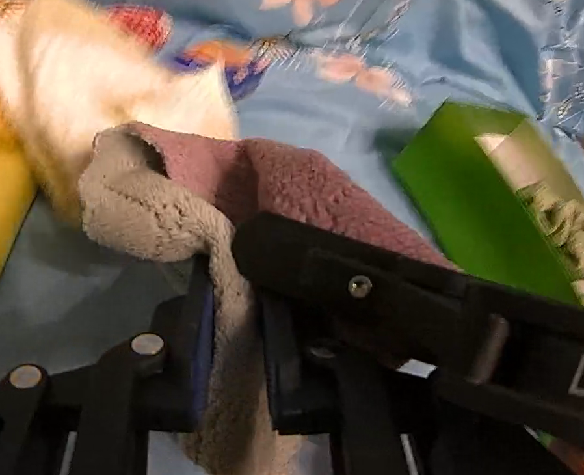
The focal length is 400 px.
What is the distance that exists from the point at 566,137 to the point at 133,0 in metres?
0.802

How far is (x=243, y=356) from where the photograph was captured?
9.8 cm

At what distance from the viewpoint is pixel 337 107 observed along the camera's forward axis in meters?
0.308

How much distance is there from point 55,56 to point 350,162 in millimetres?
214

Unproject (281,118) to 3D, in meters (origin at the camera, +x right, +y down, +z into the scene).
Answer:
(-0.007, -0.088, 0.285)

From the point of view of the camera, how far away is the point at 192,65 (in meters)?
0.241

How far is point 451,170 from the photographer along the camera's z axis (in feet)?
0.832

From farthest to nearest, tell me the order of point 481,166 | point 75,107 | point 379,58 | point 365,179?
point 379,58
point 365,179
point 481,166
point 75,107

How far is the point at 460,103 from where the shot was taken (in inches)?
10.31

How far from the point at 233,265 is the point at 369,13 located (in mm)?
349

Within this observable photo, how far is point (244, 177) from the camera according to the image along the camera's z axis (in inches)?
5.13

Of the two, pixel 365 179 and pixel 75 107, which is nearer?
pixel 75 107

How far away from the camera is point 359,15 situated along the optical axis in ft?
1.143

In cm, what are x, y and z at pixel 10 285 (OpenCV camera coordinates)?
(-12.5, 2.7, 14.8)

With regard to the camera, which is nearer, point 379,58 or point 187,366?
point 187,366

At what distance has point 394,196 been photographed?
0.286 metres

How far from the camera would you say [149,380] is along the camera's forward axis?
0.072m

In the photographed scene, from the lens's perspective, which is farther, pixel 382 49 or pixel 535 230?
pixel 382 49

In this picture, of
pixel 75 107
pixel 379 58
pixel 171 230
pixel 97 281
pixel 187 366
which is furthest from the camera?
pixel 379 58

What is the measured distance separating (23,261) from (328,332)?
0.488ft

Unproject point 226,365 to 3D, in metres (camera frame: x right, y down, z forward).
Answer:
(-0.016, 0.033, 0.097)

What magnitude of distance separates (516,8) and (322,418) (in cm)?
58.3

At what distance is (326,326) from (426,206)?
0.689ft
